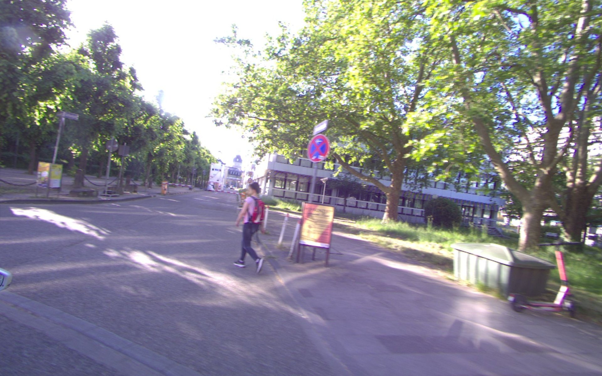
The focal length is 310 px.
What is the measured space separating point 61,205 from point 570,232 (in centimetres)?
2469

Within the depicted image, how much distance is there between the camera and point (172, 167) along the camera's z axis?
45.8 metres

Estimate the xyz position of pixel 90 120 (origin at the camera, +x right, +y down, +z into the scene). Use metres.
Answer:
(-12.21, -4.23, 17.84)

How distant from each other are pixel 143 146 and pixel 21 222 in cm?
1910

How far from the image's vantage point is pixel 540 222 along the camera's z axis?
1052 centimetres

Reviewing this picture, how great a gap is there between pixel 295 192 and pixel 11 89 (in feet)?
85.6

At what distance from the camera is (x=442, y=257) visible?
9.29m

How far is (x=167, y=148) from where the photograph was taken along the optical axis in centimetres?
3220

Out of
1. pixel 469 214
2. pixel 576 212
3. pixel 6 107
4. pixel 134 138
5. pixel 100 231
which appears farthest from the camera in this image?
pixel 469 214

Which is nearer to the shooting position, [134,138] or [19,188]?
[19,188]

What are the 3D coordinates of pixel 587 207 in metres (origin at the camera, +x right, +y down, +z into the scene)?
(15.57, 0.57, 16.87)

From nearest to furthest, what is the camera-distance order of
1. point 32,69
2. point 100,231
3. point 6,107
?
point 100,231
point 6,107
point 32,69

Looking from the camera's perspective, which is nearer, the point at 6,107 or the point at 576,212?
the point at 6,107

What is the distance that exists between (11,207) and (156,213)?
14.3 feet

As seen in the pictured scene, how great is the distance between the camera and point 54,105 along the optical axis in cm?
1208

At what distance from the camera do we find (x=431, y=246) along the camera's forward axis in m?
12.0

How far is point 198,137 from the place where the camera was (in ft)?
194

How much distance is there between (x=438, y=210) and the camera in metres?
33.1

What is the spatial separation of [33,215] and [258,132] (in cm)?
1590

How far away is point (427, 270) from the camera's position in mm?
7809

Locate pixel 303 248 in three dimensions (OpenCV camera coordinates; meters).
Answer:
(0.03, 1.36, 8.33)

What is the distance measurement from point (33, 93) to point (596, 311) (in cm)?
1708
